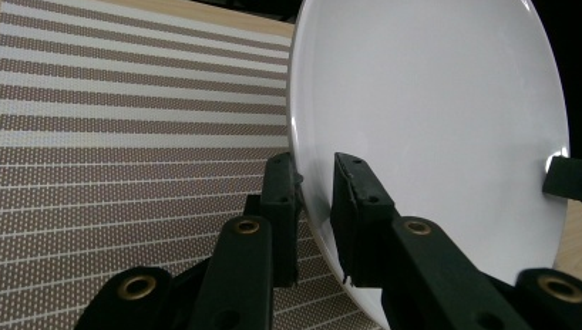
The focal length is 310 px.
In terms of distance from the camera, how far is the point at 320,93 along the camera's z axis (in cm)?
12.8

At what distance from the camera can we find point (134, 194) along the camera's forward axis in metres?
0.177

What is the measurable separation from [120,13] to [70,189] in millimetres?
168

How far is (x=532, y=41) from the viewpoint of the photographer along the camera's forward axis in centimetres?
19.1

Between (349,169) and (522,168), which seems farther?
(522,168)

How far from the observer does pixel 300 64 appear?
4.42 inches

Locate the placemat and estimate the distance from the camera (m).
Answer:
[121,137], 0.193 m

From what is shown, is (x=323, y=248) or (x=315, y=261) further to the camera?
(x=315, y=261)

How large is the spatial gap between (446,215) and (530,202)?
0.063m

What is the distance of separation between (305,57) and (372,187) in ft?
0.193

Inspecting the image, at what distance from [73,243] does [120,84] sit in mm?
116

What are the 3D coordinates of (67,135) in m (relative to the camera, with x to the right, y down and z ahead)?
(-0.131, -0.017, 0.179)

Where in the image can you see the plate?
[430,123]

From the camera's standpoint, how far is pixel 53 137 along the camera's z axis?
0.575 feet

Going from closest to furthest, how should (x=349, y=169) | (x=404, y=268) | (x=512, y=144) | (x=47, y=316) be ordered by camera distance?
(x=404, y=268), (x=349, y=169), (x=47, y=316), (x=512, y=144)

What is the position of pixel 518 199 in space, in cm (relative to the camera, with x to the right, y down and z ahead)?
(13.8, 2.1, 18.7)

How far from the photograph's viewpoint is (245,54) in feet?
0.968

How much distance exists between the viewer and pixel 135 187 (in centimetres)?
17.9

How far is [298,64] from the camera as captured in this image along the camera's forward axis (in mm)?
112
